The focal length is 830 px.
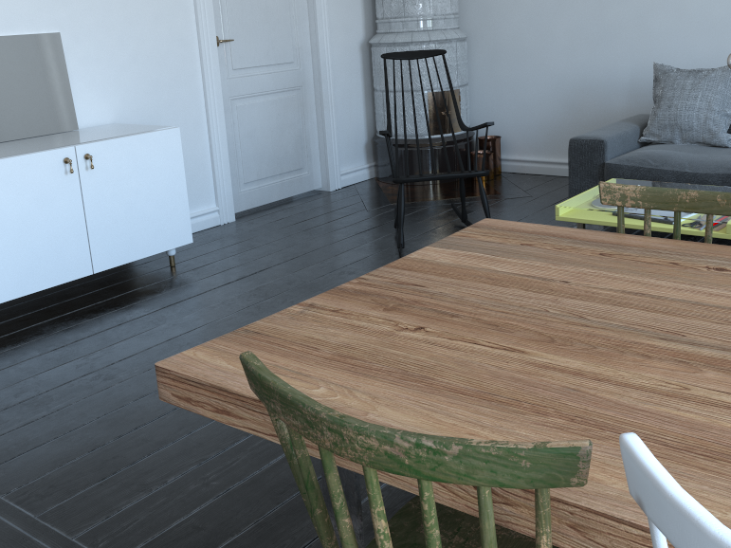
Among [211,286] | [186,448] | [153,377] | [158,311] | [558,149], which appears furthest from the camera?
[558,149]

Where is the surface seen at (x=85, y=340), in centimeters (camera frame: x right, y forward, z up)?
(-115, 348, -27)

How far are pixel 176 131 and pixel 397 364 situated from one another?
3226 mm

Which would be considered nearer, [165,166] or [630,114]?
[165,166]

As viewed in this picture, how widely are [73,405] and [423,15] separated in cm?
386

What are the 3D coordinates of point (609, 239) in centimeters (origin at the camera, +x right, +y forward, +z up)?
(53, 182, 8)

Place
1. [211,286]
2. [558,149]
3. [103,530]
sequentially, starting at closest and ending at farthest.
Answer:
[103,530]
[211,286]
[558,149]

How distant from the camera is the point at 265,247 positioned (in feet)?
15.3

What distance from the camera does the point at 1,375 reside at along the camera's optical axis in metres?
3.19

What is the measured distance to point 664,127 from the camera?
472 centimetres

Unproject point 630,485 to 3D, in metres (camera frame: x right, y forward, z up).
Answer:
(0.24, 0.78, -0.19)

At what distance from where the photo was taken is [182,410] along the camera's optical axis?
111 inches

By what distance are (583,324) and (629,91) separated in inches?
179

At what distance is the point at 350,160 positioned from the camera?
618 cm

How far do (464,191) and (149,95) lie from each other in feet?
6.15

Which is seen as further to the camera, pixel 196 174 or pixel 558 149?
pixel 558 149

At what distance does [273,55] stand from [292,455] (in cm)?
475

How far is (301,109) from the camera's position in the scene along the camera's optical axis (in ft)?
18.9

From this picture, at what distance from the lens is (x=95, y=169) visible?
3.89 metres

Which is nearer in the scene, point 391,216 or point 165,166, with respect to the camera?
point 165,166

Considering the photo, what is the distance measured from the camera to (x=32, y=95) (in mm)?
4141

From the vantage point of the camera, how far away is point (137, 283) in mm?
4178

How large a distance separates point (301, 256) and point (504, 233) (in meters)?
2.61
